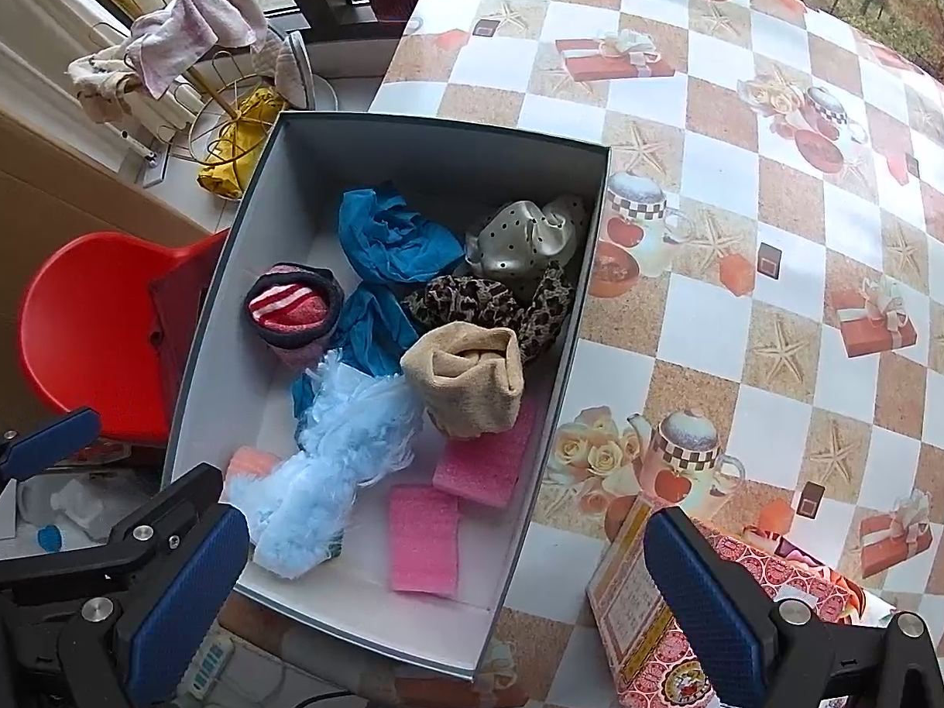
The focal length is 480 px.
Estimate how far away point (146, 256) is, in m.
0.631
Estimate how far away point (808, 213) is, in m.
0.282
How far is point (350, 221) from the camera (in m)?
0.263
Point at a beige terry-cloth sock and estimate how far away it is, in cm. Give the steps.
Location: (466, 370)
Opposite edges: (453, 322), (475, 436)
Apparent span = √((475 − 453)² + (436 − 322)²) = 116 px
Physical span ≈ 6.0 cm
Depth = focal length × physical span / apparent span = 480 × 6.0 / 116 = 24.8 cm
